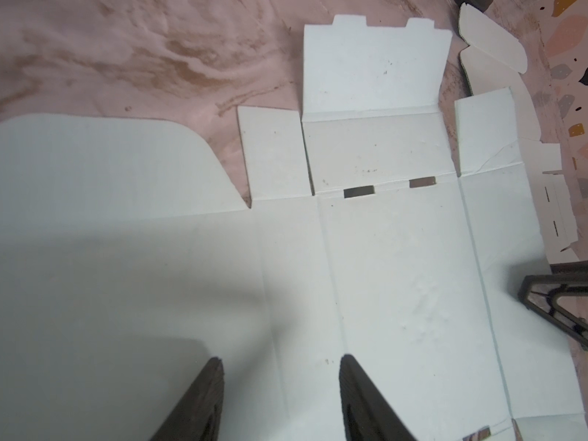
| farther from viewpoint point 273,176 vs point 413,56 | point 413,56 |
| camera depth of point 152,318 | 8.8 centimeters |
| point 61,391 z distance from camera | 7.2 centimeters |
